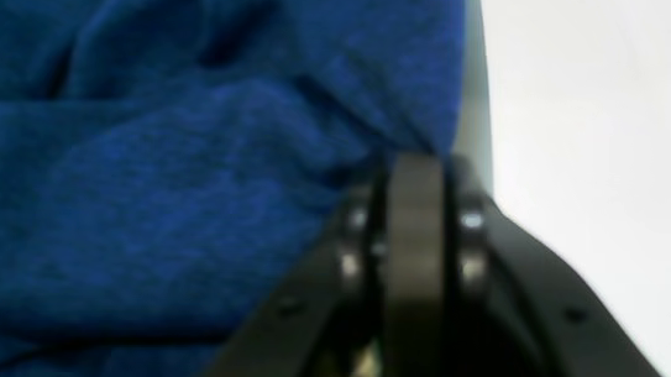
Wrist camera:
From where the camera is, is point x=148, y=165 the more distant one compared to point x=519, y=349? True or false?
True.

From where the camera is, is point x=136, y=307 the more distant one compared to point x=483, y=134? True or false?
False.

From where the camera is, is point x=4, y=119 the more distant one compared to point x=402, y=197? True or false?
True.

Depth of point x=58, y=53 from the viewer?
Depth: 18 centimeters.

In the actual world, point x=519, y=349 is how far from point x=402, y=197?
~3 centimeters

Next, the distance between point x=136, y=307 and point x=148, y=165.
Looks like 3 centimeters.

